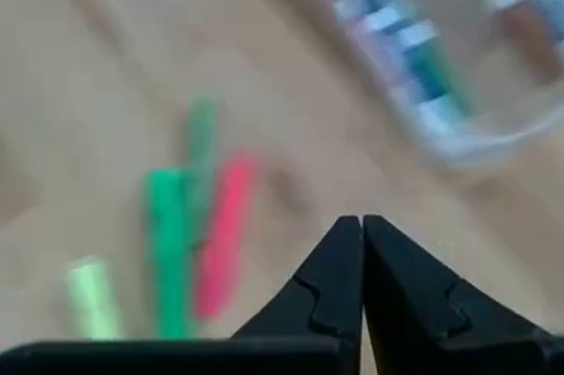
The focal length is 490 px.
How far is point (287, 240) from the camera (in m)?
0.256
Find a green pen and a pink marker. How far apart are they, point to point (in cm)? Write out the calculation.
Green pen: pixel (169, 249), depth ≈ 25.1 cm
Pink marker: pixel (220, 249), depth ≈ 25.7 cm
Difference across the image ≈ 2.5 cm
Depth difference = 25.7 − 25.1 = 0.6 cm
Straight-line distance = √(difference across the image² + depth difference²) = √(2.5² + 0.6²) = 2.6 cm
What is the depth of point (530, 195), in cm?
24.5
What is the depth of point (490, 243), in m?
0.241
